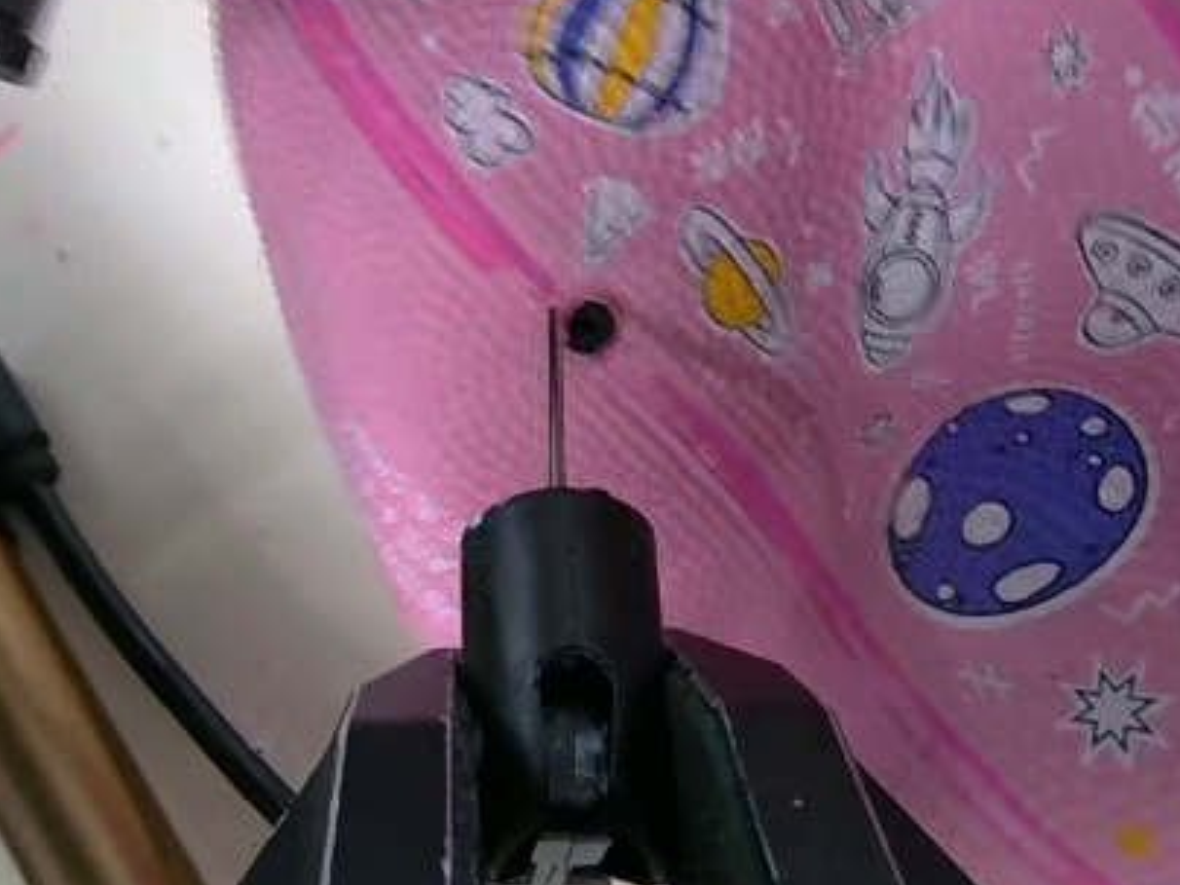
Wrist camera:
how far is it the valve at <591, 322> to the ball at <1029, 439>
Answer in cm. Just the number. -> 4.7
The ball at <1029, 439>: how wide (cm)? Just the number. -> 2.5
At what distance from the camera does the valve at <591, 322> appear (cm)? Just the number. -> 12.9
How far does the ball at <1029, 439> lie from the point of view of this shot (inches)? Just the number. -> 4.4
